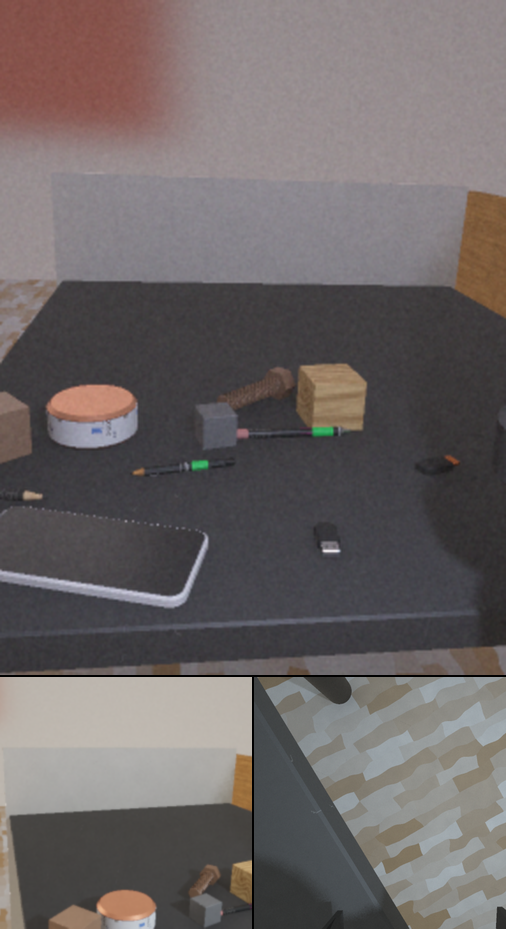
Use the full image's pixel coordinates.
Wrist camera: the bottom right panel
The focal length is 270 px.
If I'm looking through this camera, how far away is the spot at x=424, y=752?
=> About 95.5 cm
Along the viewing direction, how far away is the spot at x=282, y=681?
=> About 96.3 cm
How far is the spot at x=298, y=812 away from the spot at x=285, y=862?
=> About 2.9 cm
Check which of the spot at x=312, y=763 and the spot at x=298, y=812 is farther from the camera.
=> The spot at x=312, y=763
